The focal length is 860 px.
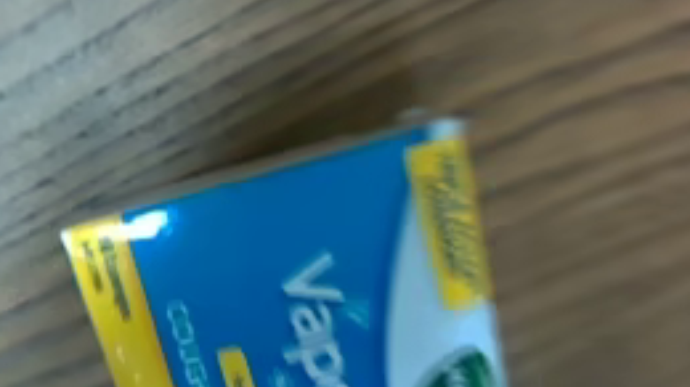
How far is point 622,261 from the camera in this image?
216mm

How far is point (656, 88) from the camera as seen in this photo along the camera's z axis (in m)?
0.210

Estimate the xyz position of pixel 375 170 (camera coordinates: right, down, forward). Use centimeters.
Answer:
(0.5, -0.4, 17.2)

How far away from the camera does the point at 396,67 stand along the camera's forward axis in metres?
0.198

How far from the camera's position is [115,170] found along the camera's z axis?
0.623 ft

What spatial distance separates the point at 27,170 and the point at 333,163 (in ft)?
0.229

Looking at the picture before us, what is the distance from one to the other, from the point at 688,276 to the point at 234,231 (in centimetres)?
11.7

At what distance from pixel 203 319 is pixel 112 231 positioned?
0.082 ft

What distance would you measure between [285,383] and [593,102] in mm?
97

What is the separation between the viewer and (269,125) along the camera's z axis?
195 millimetres

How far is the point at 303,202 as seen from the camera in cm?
16.9

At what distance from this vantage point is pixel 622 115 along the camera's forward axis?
0.210m

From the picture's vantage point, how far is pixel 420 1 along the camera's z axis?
197 mm

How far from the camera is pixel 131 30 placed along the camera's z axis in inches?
7.33

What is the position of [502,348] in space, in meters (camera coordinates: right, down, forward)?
(0.038, 0.038, 0.214)

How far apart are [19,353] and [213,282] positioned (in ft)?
0.194

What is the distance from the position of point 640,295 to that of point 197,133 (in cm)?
11.4

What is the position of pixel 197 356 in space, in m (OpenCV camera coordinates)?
(-0.030, 0.033, 0.169)
